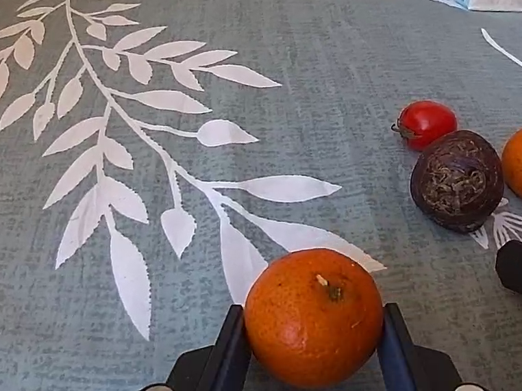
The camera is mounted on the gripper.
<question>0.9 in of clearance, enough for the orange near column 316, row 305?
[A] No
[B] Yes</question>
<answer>A</answer>
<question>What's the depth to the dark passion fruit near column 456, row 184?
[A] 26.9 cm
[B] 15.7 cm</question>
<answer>B</answer>
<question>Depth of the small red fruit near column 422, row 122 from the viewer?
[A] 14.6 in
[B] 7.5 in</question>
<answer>B</answer>
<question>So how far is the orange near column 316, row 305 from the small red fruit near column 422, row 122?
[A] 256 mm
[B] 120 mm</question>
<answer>B</answer>
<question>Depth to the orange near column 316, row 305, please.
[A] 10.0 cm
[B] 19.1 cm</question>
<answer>A</answer>
